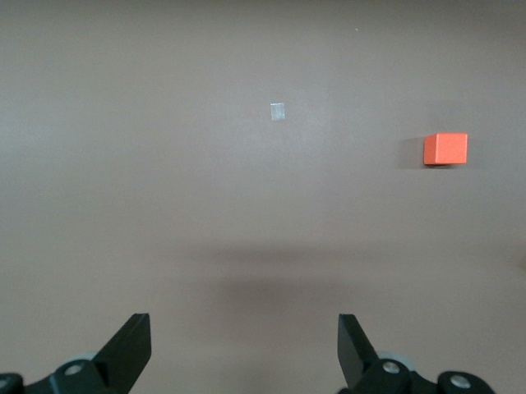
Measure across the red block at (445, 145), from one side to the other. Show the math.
Real span ≈ 5.2 cm
Edge pixels: (445, 132), (445, 164)
Span in the image = 164 − 132 = 32 px
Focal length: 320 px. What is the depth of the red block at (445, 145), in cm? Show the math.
Depth = focal length × real span ÷ span in the image = 320 × 5.2 ÷ 32 = 52.0 cm
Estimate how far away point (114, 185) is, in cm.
60.9
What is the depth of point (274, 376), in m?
0.618
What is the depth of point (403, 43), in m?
0.552
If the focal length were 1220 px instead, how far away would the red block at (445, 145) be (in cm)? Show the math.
Depth = focal length × real span ÷ span in the image = 1220 × 5.2 ÷ 32 = 198.2 cm
